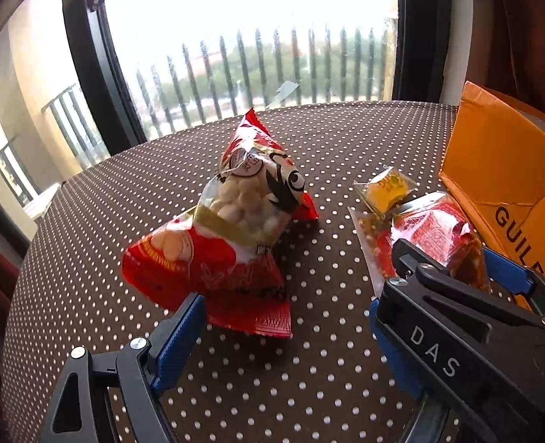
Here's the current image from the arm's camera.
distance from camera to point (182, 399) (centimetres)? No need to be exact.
~10 centimetres

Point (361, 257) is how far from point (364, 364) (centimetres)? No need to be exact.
~8 centimetres

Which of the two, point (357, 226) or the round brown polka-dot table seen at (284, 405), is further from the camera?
point (357, 226)

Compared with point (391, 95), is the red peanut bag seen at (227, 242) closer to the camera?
yes

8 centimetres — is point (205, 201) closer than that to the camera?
no

